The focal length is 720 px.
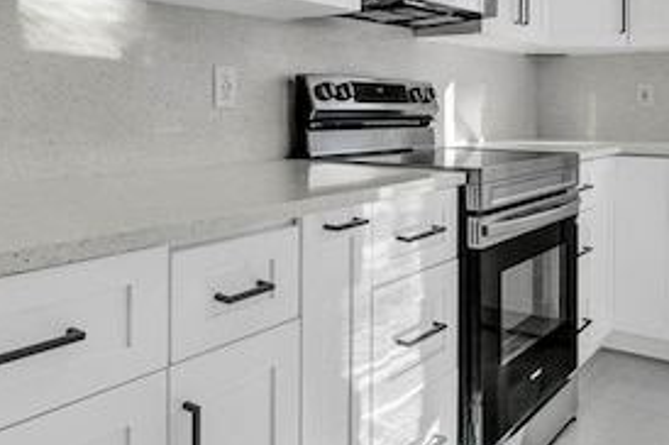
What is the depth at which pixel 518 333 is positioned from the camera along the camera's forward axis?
2177 millimetres

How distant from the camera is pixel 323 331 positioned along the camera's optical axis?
58.2 inches

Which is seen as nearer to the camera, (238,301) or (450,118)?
(238,301)

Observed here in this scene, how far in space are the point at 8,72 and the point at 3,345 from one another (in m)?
0.79

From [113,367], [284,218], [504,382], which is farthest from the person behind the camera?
[504,382]

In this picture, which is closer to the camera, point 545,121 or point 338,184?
point 338,184

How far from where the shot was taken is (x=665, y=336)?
313 centimetres

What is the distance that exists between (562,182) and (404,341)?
956mm

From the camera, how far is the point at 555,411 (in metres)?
2.48

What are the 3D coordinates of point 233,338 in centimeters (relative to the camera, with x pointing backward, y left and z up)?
(-127, 17, -19)

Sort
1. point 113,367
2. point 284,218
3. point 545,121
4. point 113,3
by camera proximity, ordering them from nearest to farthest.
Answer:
point 113,367, point 284,218, point 113,3, point 545,121

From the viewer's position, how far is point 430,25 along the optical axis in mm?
2533

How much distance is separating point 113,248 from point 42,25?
2.55ft

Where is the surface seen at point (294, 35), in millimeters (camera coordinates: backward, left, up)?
(-2204, 125, 592)

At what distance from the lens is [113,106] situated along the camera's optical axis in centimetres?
173

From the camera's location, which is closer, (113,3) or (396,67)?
(113,3)

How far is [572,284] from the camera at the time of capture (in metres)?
2.50

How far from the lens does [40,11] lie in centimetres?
155

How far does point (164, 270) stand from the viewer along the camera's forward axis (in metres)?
1.14

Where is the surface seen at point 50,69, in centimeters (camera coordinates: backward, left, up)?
(-159, 63, 34)

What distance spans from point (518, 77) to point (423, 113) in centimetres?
115

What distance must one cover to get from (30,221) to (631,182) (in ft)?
8.72

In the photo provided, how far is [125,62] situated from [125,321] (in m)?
0.87
